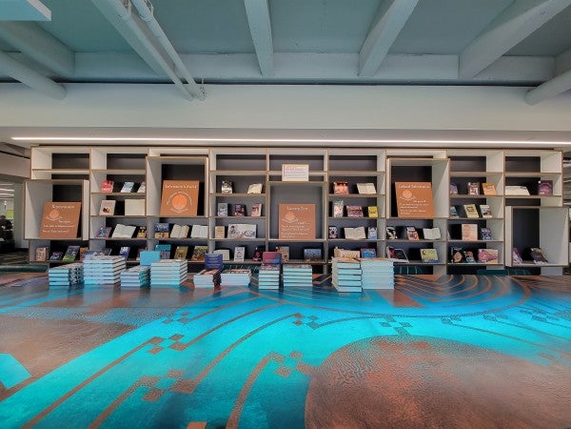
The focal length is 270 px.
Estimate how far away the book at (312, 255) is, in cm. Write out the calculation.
Edge pixels: (303, 254), (322, 254)
Physical span ~ 32.4 cm
Apparent span = 322 - 303 = 19 px
Depth = focal length * physical span / apparent span = 270 * 32.4 / 19 = 460.4 cm
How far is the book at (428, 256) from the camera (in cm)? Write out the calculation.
Edge pixels: (420, 255), (438, 255)
Physical span ~ 30.2 cm
Apparent span = 438 - 420 = 18 px
Depth = focal length * physical span / apparent span = 270 * 30.2 / 18 = 453.0 cm
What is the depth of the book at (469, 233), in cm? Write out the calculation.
Edge pixels: (469, 223), (469, 241)
Physical span ~ 30.2 cm
Apparent span = 241 - 223 = 18 px
Depth = focal length * physical span / apparent span = 270 * 30.2 / 18 = 453.0 cm
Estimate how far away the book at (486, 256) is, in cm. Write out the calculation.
Edge pixels: (477, 256), (498, 256)
Physical span ~ 35.6 cm
Apparent span = 498 - 477 = 21 px
Depth = focal length * physical span / apparent span = 270 * 35.6 / 21 = 457.7 cm
